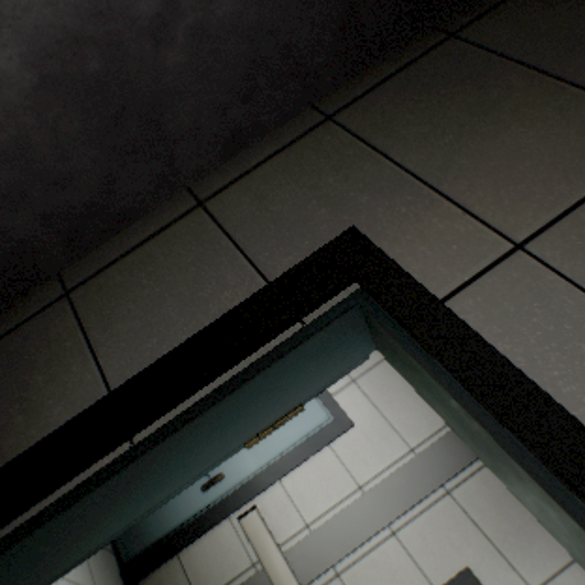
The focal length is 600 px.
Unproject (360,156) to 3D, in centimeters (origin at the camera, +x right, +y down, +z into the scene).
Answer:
(19, -39, 176)

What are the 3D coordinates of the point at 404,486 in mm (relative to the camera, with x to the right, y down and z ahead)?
(811, 1434, 4335)

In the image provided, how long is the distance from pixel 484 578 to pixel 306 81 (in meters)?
3.37

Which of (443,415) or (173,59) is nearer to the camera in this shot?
(443,415)

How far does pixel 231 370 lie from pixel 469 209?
0.70m

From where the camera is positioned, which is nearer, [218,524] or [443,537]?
[443,537]

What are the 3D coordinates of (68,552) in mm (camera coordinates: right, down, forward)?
(-546, 634, 1409)

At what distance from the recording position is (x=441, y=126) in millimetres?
1729

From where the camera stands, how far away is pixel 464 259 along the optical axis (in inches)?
55.3

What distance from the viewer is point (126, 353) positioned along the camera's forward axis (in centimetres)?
156

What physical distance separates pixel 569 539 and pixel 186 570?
4.01 m

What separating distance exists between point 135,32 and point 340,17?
638 millimetres

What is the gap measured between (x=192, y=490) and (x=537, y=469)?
13.9ft

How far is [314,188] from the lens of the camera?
174 cm

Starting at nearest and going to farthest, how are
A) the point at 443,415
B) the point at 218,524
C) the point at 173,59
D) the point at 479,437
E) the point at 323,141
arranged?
1. the point at 479,437
2. the point at 443,415
3. the point at 173,59
4. the point at 323,141
5. the point at 218,524

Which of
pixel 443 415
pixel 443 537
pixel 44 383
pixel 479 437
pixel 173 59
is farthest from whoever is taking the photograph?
pixel 443 537

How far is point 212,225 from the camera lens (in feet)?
5.84

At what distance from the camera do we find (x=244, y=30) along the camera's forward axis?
69.1 inches

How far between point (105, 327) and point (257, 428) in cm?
52

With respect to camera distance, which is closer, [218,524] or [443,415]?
[443,415]

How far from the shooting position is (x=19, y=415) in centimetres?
154

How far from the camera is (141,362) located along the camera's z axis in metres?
1.52

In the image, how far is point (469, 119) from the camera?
171cm
